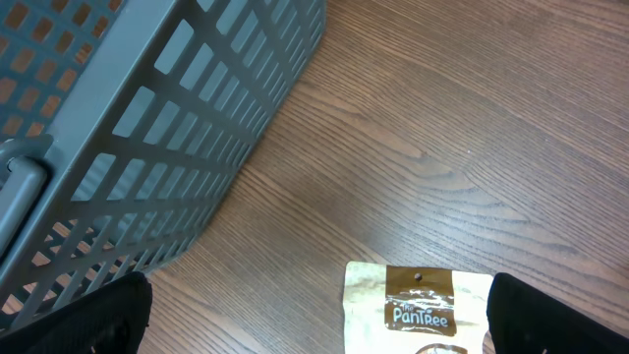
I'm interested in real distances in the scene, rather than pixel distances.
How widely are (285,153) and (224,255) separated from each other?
14.1 centimetres

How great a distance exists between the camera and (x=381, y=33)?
38.2 cm

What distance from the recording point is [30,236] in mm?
129

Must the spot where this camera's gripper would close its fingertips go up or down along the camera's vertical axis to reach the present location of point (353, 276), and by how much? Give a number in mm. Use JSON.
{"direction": "down", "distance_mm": 77}

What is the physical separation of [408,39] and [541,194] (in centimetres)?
22.9

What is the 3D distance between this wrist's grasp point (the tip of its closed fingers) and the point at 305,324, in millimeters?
298

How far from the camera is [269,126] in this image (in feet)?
1.273

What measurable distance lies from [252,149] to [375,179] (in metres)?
0.151

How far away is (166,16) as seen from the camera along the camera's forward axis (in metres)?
0.131

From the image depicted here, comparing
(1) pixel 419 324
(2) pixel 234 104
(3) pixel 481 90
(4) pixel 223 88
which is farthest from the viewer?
(3) pixel 481 90

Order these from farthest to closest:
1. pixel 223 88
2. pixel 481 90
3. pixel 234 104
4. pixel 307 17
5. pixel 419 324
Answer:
pixel 481 90 > pixel 419 324 > pixel 307 17 > pixel 234 104 > pixel 223 88

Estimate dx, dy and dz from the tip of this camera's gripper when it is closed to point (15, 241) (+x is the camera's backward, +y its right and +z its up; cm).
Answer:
(-3.3, -12.1, 0.8)

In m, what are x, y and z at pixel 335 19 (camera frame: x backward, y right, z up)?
(-0.390, 0.024, 0.195)

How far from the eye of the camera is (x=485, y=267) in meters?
0.343

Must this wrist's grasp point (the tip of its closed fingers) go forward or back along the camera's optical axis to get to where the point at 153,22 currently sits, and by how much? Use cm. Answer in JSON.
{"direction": "forward", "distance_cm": 3.5}

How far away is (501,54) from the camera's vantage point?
363mm

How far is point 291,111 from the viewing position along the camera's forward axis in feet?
1.266

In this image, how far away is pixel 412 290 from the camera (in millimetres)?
344

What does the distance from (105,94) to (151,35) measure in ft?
0.101

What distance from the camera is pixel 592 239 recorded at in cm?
33.4

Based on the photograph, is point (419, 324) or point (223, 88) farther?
point (419, 324)

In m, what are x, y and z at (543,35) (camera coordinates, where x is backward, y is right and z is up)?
(-0.359, 0.259, 0.162)

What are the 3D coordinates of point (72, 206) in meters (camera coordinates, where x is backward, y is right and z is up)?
(-0.144, -0.111, -0.013)

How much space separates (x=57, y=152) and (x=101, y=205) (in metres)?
0.044

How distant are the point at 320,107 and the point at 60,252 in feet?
0.947

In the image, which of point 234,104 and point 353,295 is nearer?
point 234,104

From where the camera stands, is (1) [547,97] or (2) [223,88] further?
(1) [547,97]
